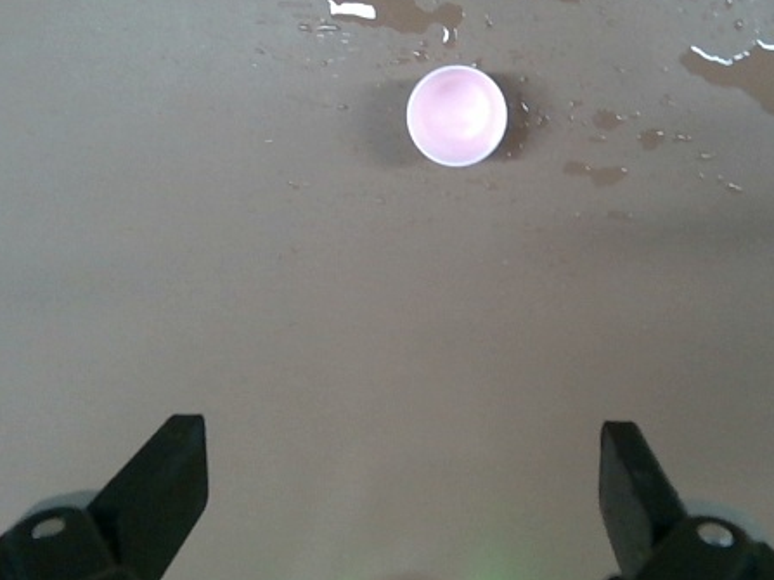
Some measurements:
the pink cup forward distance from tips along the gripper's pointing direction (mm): 374
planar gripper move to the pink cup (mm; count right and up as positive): (15, 107)
